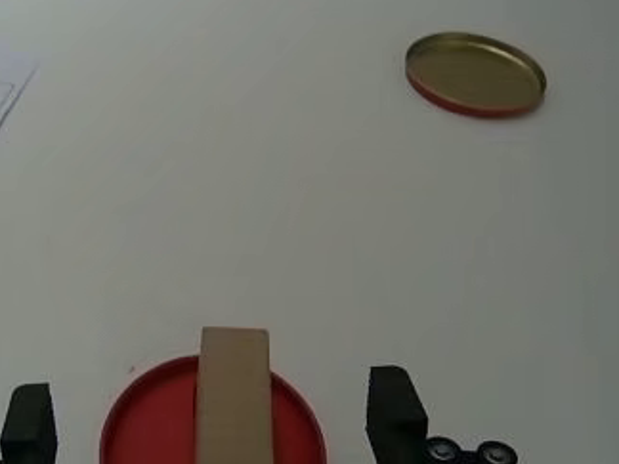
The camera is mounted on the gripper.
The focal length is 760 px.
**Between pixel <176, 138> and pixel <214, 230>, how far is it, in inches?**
about 2.1 inches

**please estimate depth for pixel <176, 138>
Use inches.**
about 12.3 inches

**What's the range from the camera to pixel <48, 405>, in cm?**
about 16.0 centimeters

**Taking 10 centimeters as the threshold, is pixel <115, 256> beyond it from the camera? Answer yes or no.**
yes

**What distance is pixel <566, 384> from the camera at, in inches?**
about 10.1 inches

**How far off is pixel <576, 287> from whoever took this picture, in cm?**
about 28.7 centimeters

